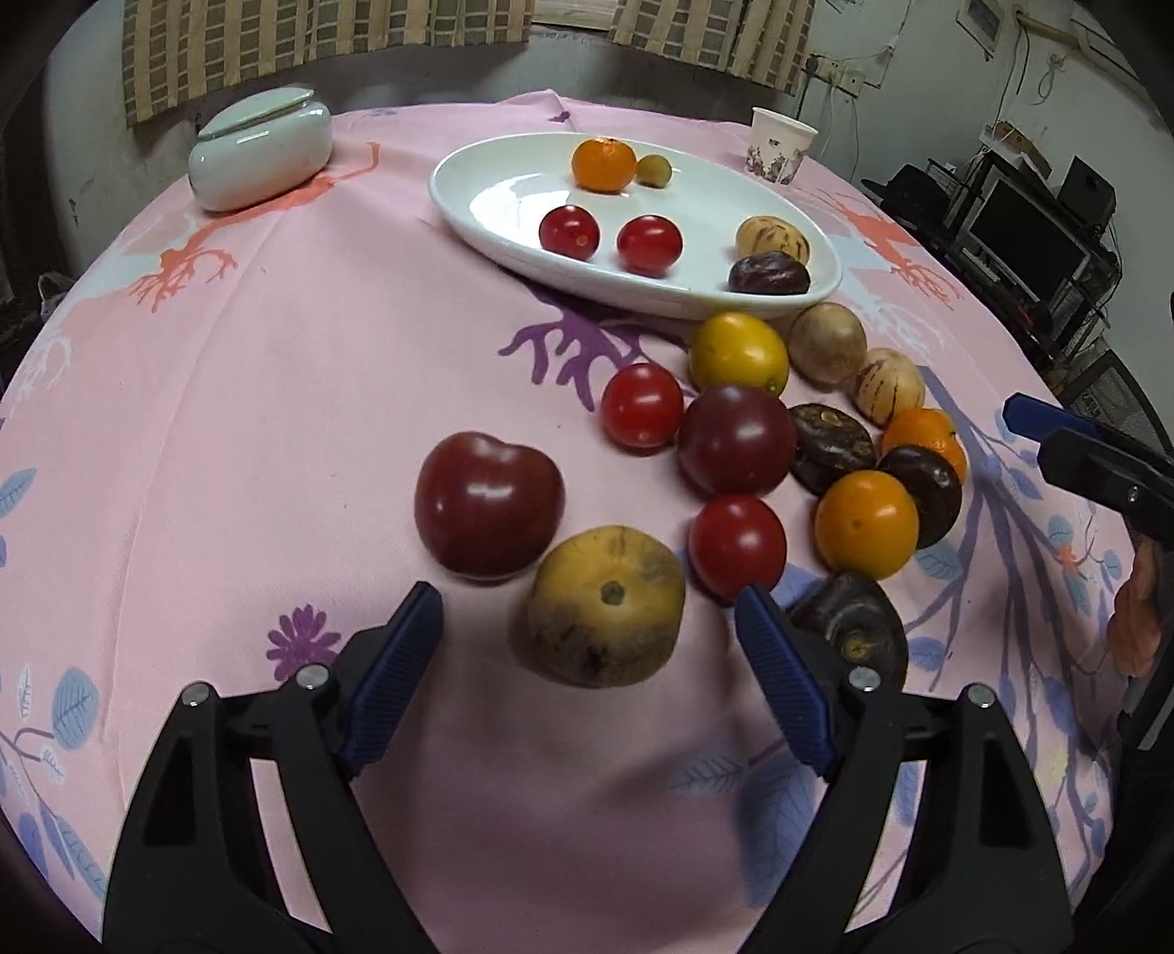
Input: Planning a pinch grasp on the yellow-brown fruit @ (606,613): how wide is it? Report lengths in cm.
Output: 3.7 centimetres.
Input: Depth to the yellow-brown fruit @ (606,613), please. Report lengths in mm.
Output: 98 millimetres.
